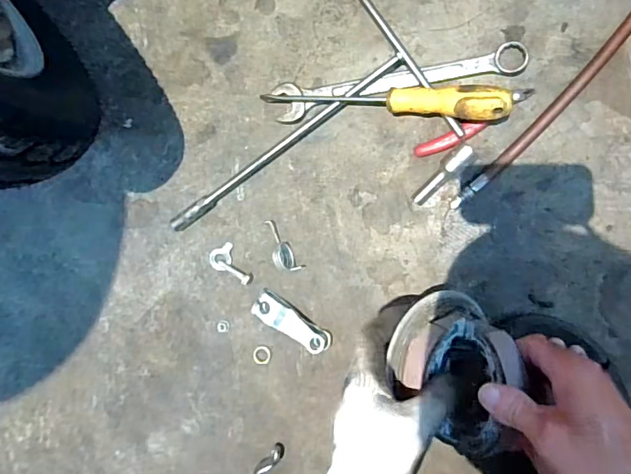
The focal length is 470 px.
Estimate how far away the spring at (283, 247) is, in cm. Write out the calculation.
Opposite edges: (265, 220), (297, 271)
True span across the view: about 6.1 cm
Span in the image = sqrt((297 - 265)^2 + (271 - 220)^2) = 60 px
Distance = focal length * true span / span in the image = 470 * 6.1 / 60 = 47.8 cm
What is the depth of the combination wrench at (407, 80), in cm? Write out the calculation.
Opposite edges: (264, 101), (525, 46)
True span across the view: about 26.6 cm
Span in the image = sqrt((525 - 264)^2 + (101 - 46)^2) = 267 px
Distance = focal length * true span / span in the image = 470 * 26.6 / 267 = 46.8 cm
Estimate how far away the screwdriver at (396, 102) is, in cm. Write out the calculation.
Opposite edges: (262, 99), (518, 99)
True span across the view: about 24.8 cm
Span in the image = 518 - 262 = 256 px
Distance = focal length * true span / span in the image = 470 * 24.8 / 256 = 45.5 cm
